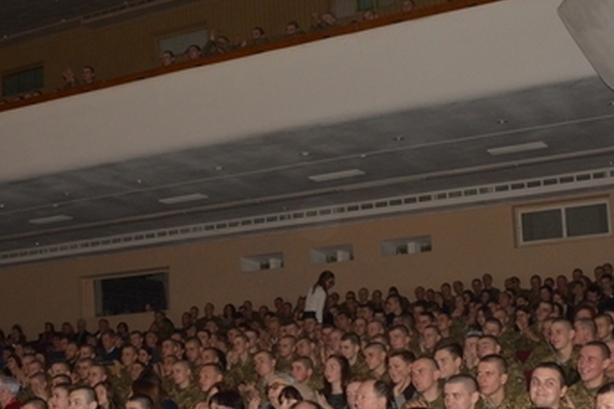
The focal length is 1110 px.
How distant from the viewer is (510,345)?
28.7 ft

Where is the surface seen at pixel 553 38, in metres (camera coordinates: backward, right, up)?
(-9.09, 1.92, 1.30)

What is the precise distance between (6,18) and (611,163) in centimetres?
862

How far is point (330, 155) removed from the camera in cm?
1133

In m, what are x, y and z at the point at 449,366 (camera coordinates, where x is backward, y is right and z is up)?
(-6.31, 0.79, -0.92)

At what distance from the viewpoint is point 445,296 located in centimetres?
1141

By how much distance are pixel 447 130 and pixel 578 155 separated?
2078mm

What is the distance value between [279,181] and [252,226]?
2.39 metres

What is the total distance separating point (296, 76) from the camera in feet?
33.6

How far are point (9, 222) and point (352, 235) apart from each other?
4.42 m

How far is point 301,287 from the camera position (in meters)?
14.6

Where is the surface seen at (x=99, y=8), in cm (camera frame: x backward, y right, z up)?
(-1583, -297, 281)

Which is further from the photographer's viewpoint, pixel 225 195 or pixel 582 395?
pixel 225 195

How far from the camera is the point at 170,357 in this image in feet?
30.2

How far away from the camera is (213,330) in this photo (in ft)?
33.5

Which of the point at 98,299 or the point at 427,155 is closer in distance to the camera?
the point at 427,155

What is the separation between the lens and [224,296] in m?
15.1

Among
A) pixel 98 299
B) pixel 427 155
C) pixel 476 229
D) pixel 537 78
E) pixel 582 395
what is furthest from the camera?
pixel 98 299

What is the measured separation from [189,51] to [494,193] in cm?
413

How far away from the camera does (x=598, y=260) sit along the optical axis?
514 inches

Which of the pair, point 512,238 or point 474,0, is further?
point 512,238

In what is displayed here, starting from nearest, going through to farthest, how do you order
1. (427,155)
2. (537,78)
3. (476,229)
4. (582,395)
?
1. (582,395)
2. (537,78)
3. (427,155)
4. (476,229)

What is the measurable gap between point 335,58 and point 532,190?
13.2 feet
